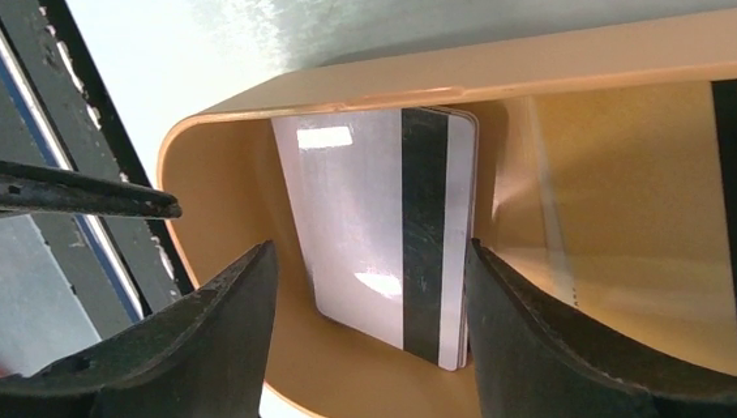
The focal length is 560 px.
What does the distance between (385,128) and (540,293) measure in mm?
62

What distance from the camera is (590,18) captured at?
0.117m

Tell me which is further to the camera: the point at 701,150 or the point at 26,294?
the point at 26,294

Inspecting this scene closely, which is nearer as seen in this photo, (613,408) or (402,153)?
(613,408)

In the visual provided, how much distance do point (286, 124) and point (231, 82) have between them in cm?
3.7

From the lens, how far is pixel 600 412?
0.062 meters

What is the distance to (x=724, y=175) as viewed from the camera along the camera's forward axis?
0.373ft

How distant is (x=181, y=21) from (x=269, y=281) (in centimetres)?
10.3

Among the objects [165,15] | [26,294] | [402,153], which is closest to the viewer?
[402,153]

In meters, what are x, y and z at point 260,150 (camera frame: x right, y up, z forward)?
(-0.034, 0.019, 0.179)

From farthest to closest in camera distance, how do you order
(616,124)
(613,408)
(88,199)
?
(616,124) → (88,199) → (613,408)

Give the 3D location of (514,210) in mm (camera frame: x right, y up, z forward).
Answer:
(38, 0, 147)

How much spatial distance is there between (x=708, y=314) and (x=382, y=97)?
3.63 inches

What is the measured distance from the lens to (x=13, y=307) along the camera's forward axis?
0.456 m

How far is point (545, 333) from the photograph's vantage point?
0.087 meters

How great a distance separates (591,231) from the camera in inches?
5.40

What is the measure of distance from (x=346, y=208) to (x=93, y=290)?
23.6cm

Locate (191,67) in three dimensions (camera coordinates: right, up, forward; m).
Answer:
(-0.063, 0.050, 0.197)

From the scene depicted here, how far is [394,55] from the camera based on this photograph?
149 mm

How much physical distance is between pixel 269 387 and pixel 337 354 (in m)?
0.025

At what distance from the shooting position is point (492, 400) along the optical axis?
11.6cm

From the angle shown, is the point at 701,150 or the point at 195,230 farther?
the point at 195,230

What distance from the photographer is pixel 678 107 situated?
0.372ft
